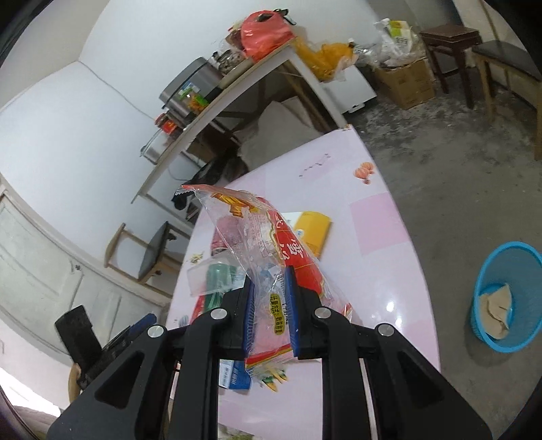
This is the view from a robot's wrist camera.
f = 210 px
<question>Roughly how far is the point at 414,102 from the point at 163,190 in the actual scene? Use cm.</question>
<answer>About 194.9 centimetres.</answer>
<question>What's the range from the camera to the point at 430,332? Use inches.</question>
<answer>About 5.7 inches.</answer>
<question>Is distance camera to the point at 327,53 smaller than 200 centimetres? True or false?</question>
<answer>True.</answer>
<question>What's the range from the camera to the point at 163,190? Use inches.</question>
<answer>About 60.7 inches.</answer>
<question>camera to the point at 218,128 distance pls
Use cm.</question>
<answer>About 186.3 centimetres.</answer>
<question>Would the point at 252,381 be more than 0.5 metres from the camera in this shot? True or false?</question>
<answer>False.</answer>
